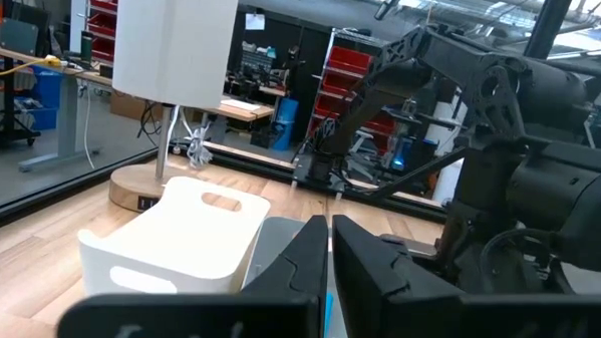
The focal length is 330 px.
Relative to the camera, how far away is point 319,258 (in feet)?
0.241

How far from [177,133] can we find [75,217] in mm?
358

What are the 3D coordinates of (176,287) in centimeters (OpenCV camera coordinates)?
(-10.1, 9.6, 26.0)

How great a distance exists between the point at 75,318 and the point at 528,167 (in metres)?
0.273

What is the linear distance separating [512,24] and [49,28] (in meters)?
4.707

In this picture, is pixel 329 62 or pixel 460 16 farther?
pixel 460 16

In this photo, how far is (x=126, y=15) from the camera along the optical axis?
16.38 inches

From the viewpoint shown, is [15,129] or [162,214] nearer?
[162,214]

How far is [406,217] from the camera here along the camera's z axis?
0.752 metres

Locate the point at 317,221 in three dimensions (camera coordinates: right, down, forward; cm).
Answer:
(0.5, 1.6, 10.1)

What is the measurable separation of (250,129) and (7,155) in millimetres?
1965

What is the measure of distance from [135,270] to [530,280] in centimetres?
30.5

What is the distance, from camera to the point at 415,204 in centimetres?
79.4

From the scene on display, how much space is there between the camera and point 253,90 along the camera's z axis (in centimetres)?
348.8

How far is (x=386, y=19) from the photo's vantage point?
13.071ft

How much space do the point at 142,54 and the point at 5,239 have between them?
264 millimetres

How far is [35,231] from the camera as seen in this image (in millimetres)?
378

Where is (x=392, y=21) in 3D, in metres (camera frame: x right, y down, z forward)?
(1.132, -1.810, 3.997)

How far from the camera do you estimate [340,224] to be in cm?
9.7

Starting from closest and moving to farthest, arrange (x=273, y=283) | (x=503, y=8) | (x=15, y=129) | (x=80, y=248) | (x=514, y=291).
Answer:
1. (x=273, y=283)
2. (x=514, y=291)
3. (x=80, y=248)
4. (x=15, y=129)
5. (x=503, y=8)

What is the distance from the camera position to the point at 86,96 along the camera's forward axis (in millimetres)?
3422

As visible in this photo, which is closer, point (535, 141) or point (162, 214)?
point (535, 141)

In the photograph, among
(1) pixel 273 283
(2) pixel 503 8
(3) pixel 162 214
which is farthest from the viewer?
(2) pixel 503 8
